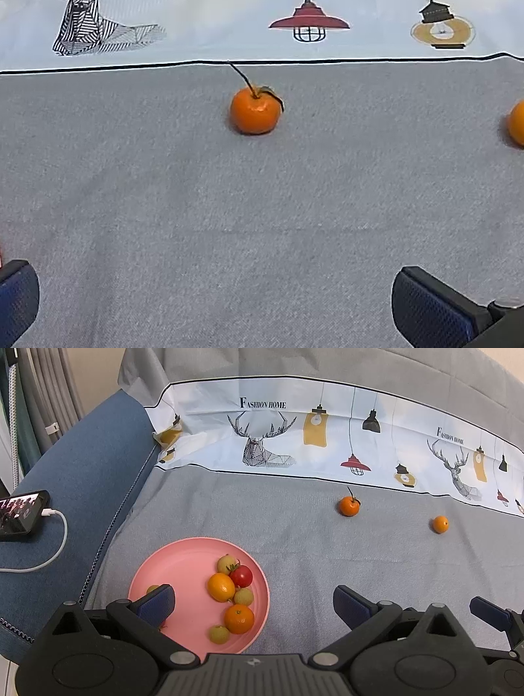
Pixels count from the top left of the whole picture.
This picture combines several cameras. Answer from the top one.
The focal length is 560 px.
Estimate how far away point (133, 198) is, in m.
0.409
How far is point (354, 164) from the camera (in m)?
0.408
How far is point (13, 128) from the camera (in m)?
0.489
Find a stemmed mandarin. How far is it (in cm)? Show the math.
Pixel: (256, 110)
Endpoints: (231, 100), (283, 103)
Size in the image = √((283 - 231)² + (103 - 100)²) = 52 px
Physical size ≈ 4.1 cm
Depth = focal length · physical size / size in the image = 560 · 4.1 / 52 = 44.2 cm
